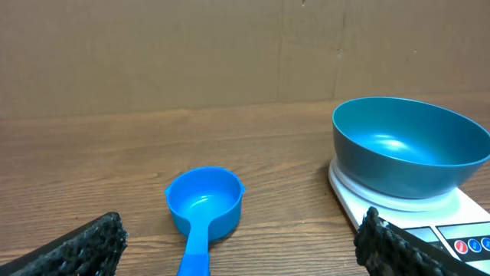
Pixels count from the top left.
* **gripper lateral delta to the blue scoop @ (204, 192):** 0.054 meters left
* **the blue scoop @ (204, 192) along-axis offset from the gripper tips:** 0.195 meters
* **end effector to the white scale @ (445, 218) axial:** 0.140 meters
* **sideways move to the blue bowl @ (412, 149):** 0.240 meters right
